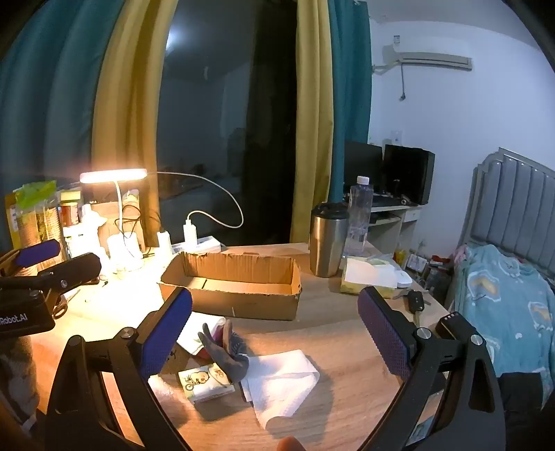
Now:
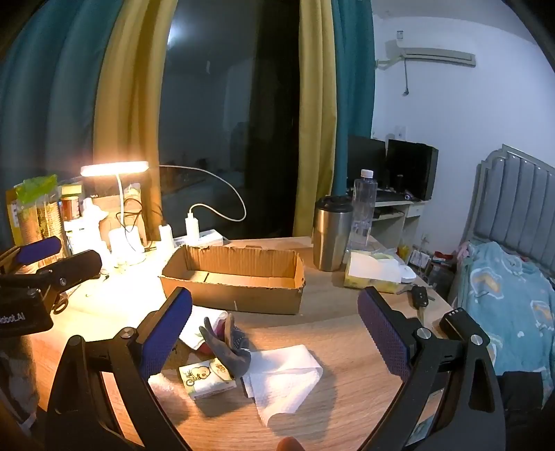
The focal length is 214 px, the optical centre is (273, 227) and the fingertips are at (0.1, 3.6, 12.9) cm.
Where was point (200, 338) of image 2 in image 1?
[199, 343]
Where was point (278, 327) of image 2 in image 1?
[275, 332]
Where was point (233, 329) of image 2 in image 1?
[231, 335]
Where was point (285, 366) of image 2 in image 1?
[282, 370]
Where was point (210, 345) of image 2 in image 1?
[209, 351]
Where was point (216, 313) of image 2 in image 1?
[214, 319]
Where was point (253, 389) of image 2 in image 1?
[251, 394]
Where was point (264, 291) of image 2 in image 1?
[261, 297]
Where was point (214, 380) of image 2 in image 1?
[213, 384]
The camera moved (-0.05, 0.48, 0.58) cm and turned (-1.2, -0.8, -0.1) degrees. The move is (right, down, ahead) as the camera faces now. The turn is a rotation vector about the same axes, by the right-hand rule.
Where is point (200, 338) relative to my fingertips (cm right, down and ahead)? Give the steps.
Same point in image 1: (199, 343)
Lens distortion: too large to triangulate
Depth by eye ≈ 25.7 cm
Right of the camera ≈ -10.2 cm
Down from the camera ≈ 15.5 cm
Offset = (right, down, depth) − fingertips = (-10.2, 15.5, 25.7) − (0.1, 3.6, 12.9) = (-10.3, 11.9, 12.8) cm
Between the fingers? no
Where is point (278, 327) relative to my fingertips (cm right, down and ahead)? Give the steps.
Same point in image 1: (275, 332)
Lens distortion: small
Corrected for the turn = (275, 332) rotated by (1.2, 0.8, 0.1) degrees = (278, 327)
Disparity in x = 278 − 278 = 0 px, too small to triangulate
Depth by eye ≈ 33.6 cm
Right of the camera ≈ 0.8 cm
Down from the camera ≈ 17.0 cm
Offset = (right, down, depth) − fingertips = (0.8, 17.0, 33.6) − (0.1, 3.6, 12.9) = (0.7, 13.4, 20.7) cm
Between the fingers? no
